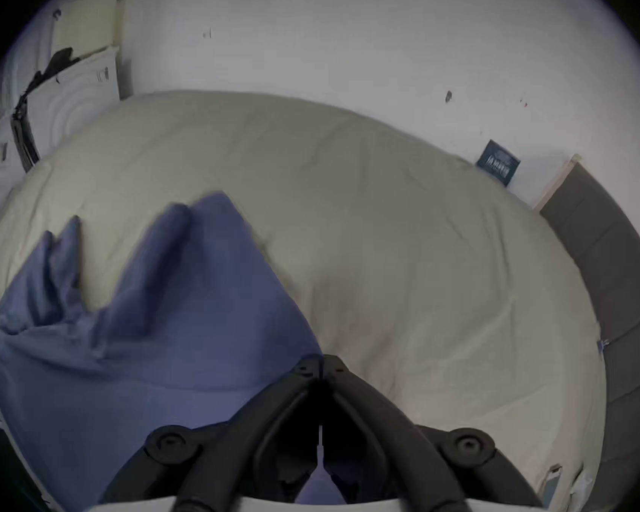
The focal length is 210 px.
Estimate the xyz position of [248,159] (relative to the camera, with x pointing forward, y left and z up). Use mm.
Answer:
(289, 106, 144)

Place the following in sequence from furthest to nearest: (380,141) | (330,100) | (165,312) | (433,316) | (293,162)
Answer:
(330,100) → (380,141) → (293,162) → (433,316) → (165,312)

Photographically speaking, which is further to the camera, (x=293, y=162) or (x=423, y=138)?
(x=423, y=138)

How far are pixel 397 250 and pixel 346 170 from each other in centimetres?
16.0

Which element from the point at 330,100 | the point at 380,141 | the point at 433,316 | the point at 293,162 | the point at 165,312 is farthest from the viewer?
the point at 330,100

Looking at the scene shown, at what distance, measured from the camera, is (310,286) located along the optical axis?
0.609ft

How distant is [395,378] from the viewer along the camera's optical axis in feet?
0.49

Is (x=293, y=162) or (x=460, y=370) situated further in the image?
(x=293, y=162)

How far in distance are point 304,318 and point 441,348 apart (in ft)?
0.44

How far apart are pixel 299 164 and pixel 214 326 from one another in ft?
0.82

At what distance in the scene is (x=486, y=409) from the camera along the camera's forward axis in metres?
0.13

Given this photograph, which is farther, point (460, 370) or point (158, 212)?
point (158, 212)

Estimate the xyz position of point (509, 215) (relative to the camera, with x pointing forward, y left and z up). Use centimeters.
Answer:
(40.0, -48.1, 11.0)

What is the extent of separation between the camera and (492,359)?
0.17m

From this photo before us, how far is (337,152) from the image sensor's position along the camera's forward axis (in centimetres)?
35.3

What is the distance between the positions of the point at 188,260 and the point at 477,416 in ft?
1.02

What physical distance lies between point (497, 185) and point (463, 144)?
20.7 centimetres

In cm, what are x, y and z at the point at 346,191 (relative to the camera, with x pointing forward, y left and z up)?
(27.8, -3.5, 8.6)

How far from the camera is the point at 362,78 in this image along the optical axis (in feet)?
1.88

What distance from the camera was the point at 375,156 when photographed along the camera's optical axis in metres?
0.38

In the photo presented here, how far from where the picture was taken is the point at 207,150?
0.29 m

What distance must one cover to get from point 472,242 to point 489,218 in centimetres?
14.4

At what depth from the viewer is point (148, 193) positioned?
0.22m
